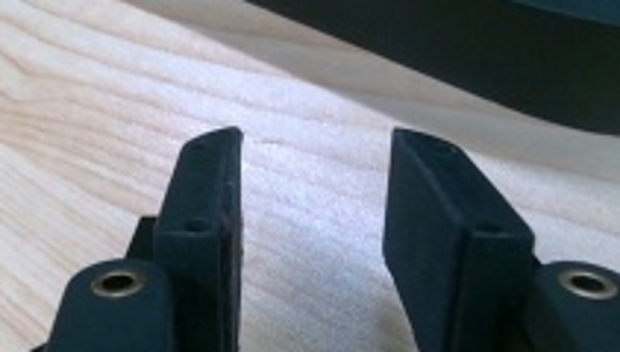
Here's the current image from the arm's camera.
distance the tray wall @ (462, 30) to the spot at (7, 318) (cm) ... 10.7
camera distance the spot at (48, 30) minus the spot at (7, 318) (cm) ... 4.0
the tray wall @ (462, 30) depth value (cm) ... 12.8
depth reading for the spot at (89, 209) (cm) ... 13.4
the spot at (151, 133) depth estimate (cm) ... 14.3
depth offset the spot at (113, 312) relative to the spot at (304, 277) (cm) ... -6.0
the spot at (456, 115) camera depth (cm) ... 14.1
